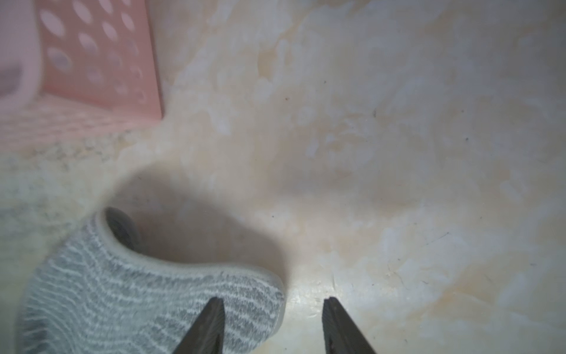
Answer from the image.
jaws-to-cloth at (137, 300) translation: 9.6 centimetres left, then 3.7 centimetres down, then 2.3 centimetres forward
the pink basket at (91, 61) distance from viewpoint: 10.6 centimetres
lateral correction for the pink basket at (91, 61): Left
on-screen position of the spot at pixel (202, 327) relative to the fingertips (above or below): Below
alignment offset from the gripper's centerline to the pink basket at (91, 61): 10.2 centimetres left, then 9.5 centimetres up
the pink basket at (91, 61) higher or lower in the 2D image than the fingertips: Higher
